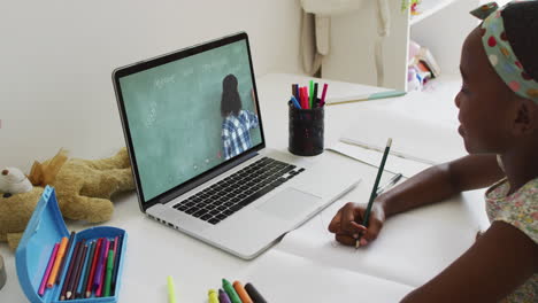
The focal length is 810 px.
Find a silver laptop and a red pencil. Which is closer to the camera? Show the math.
Silver laptop: at (214, 149), depth ~ 142.4 cm
Red pencil: at (93, 267), depth ~ 118.6 cm
Comparison: 118.6 < 142.4
Answer: red pencil
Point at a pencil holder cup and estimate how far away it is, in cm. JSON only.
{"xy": [306, 130], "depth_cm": 148.5}
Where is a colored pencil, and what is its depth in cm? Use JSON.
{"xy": [375, 188], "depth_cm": 127.4}
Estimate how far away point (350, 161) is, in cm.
149.1
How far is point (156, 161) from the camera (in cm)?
133.0
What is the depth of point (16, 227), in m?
1.254
